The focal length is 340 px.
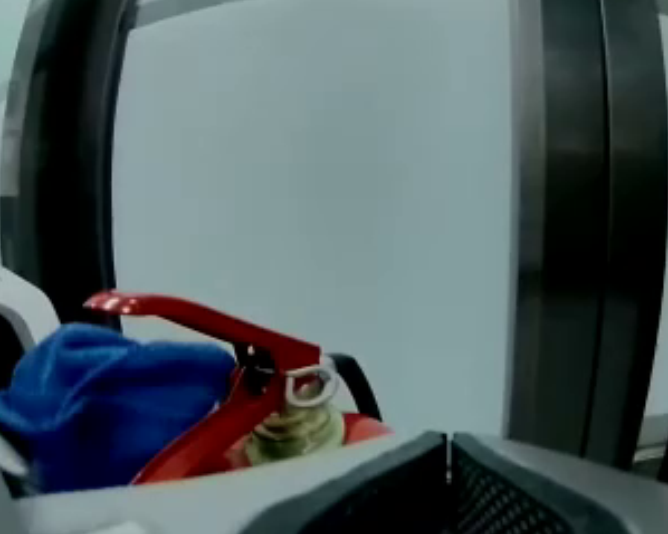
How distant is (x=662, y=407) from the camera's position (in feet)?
1.047

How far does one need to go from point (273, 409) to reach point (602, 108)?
0.457m

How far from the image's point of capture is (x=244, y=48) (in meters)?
0.433

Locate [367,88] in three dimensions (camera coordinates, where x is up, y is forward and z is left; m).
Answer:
(0.219, 0.392, -0.031)

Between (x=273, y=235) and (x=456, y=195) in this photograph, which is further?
(x=273, y=235)

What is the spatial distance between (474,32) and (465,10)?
0.115 feet

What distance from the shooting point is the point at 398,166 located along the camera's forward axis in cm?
39.1

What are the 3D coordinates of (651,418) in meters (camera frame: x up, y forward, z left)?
(-0.238, 0.326, -0.451)

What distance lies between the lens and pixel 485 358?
386mm

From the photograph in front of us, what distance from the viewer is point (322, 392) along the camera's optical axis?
0.168 m

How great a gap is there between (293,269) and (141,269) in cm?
24.9

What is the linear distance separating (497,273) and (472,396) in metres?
0.168

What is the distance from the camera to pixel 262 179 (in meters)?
0.442

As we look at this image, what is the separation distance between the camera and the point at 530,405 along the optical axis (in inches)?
11.72

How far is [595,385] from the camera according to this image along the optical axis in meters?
0.344

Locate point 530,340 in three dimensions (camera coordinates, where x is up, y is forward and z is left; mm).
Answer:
(-75, 287, -189)

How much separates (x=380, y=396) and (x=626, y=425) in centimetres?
36.7

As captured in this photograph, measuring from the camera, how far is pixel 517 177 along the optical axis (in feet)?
0.926

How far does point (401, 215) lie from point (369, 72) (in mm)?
184

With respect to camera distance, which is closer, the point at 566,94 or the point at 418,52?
the point at 566,94
